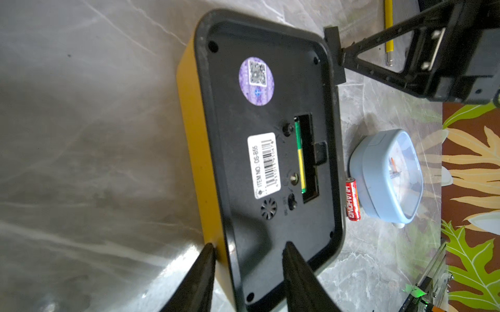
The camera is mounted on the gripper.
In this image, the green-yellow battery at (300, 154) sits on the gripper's right.
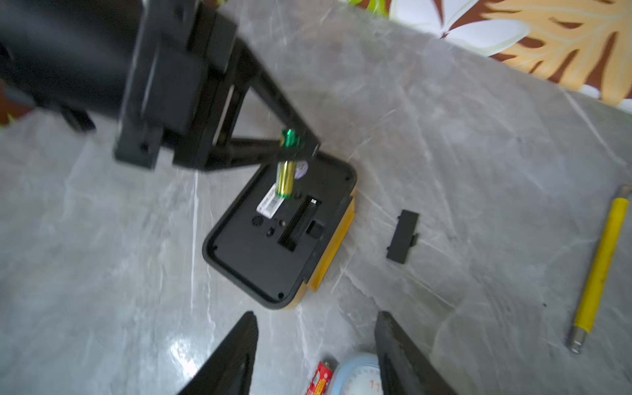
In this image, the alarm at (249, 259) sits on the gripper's left.
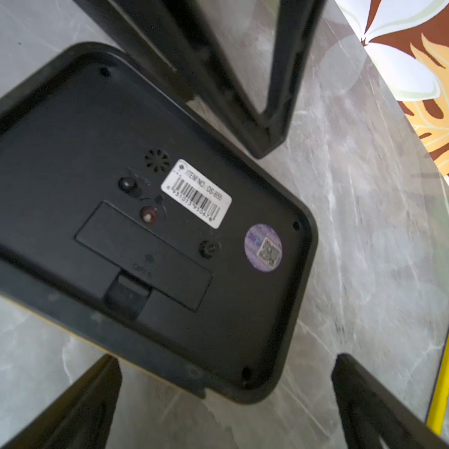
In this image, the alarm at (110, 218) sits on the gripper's left.
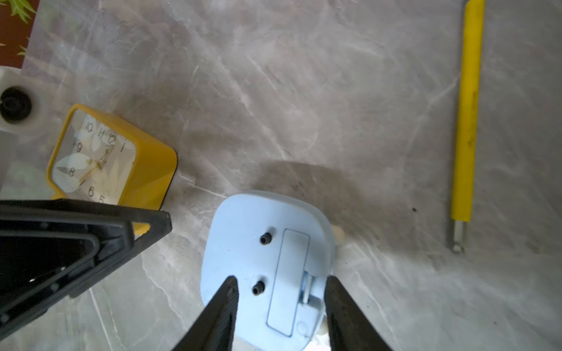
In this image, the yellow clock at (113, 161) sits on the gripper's left.
